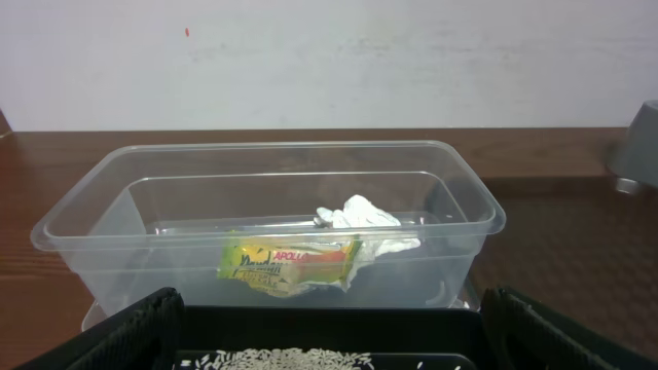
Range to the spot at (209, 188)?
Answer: about 34.1 cm
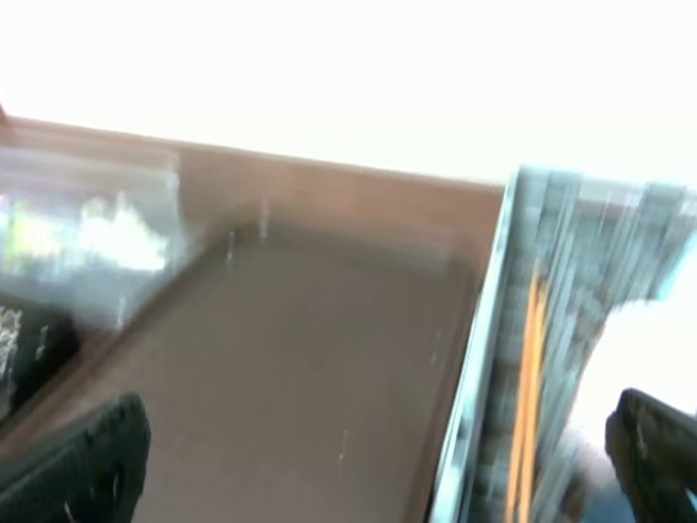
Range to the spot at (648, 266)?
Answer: about 45.7 cm
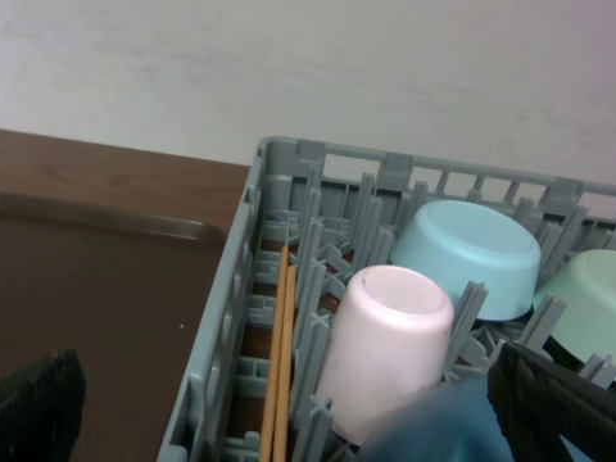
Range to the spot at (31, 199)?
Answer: about 42.4 cm
